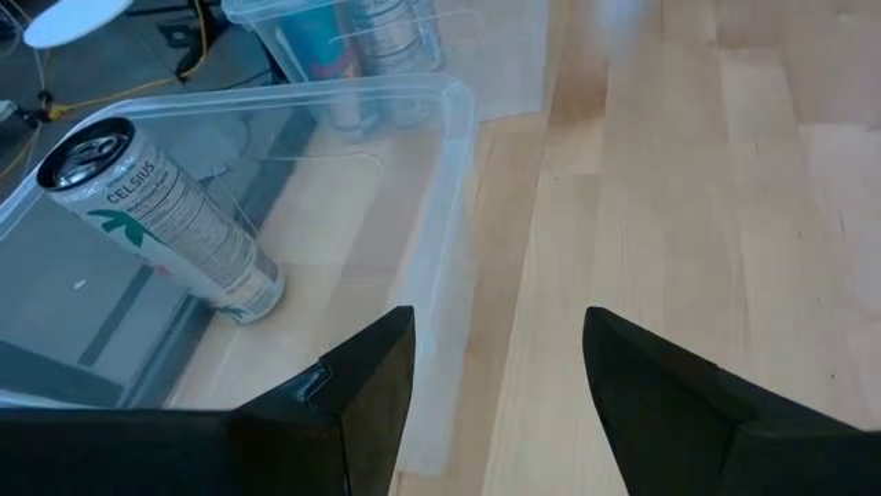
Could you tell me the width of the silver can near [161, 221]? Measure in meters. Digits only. 0.054
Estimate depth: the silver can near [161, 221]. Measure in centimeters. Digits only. 25.2
